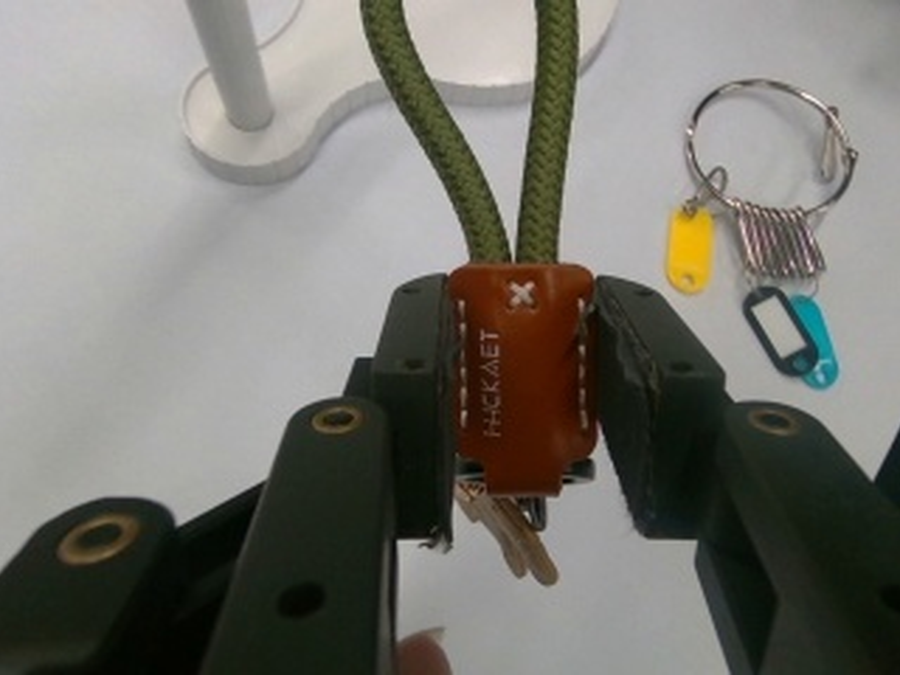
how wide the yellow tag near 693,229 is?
For the yellow tag near 693,229, the width is 2.3 cm.

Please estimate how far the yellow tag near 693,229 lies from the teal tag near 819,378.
The distance from the yellow tag near 693,229 to the teal tag near 819,378 is 9.6 cm.

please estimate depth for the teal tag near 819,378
From the lens, the teal tag near 819,378 is about 29.9 cm away.

